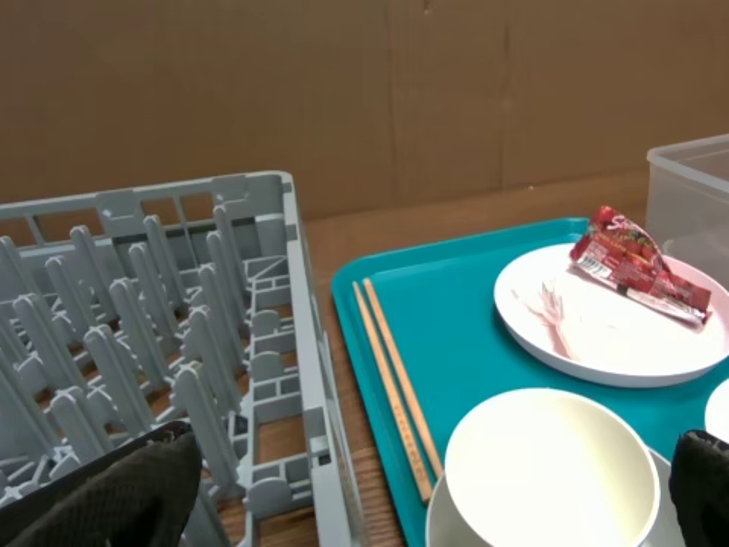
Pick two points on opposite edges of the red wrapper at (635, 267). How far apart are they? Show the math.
Real size ~ 12.6 cm
Edges: (585, 233), (708, 317)
Apparent size = sqrt((708 - 585)**2 + (317 - 233)**2) = 149 px
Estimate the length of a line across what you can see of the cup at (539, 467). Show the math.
Real size ~ 7.6 cm
Edges: (445, 467), (656, 467)
Apparent size = 656 - 445 = 211 px
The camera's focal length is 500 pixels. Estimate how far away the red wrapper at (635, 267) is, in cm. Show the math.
Depth = focal length * real size / apparent size = 500 * 12.6 / 149 = 42.3 cm
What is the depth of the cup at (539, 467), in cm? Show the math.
Depth = focal length * real size / apparent size = 500 * 7.6 / 211 = 18.0 cm
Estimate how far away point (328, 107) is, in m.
0.55
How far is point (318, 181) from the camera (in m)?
0.58
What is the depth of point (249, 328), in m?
0.38
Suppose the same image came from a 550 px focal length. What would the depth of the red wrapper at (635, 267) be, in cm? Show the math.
Depth = focal length * real size / apparent size = 550 * 12.6 / 149 = 46.5 cm
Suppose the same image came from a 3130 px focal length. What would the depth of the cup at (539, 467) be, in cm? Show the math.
Depth = focal length * real size / apparent size = 3130 * 7.6 / 211 = 112.7 cm
